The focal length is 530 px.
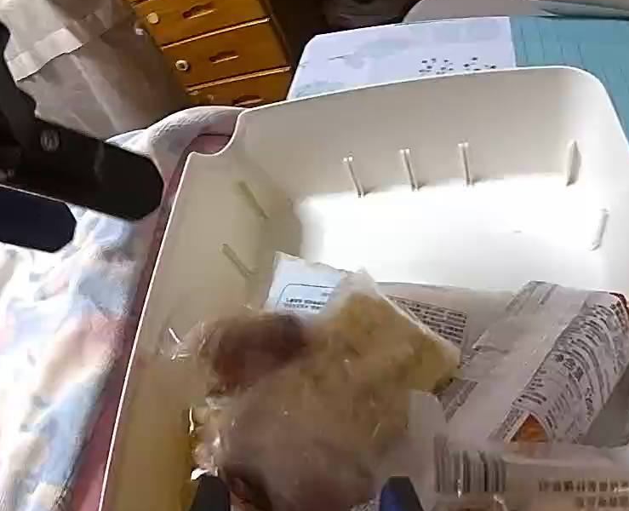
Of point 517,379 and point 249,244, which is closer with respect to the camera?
point 517,379

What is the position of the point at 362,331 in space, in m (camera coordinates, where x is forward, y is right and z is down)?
(0.214, 0.020, 0.031)

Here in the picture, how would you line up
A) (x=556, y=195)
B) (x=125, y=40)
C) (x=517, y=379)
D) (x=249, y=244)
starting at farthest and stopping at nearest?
1. (x=125, y=40)
2. (x=249, y=244)
3. (x=556, y=195)
4. (x=517, y=379)

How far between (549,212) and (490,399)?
0.17 meters

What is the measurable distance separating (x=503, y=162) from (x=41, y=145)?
0.29 meters

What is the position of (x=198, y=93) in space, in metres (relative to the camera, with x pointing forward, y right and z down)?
(1.431, -0.325, -0.477)

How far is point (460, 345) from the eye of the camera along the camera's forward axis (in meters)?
0.25

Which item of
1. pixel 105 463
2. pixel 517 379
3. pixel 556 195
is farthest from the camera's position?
pixel 105 463

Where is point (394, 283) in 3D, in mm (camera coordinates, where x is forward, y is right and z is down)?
(302, 47, 16)

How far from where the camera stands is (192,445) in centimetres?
24.8

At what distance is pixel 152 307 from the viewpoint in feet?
0.84

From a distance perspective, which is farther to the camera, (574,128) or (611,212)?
(574,128)

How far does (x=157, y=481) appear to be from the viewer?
0.744ft

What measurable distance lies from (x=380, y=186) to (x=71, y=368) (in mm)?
378

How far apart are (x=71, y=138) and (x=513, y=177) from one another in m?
0.29

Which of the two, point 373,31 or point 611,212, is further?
point 373,31

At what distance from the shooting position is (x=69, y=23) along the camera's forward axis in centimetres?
114.8

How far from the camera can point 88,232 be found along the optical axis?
0.64m

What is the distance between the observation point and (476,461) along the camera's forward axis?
0.458 ft

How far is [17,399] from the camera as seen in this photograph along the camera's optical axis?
52.0cm

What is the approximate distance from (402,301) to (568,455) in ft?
0.46

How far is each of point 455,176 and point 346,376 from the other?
0.20 metres

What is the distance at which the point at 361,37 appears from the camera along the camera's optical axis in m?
0.50
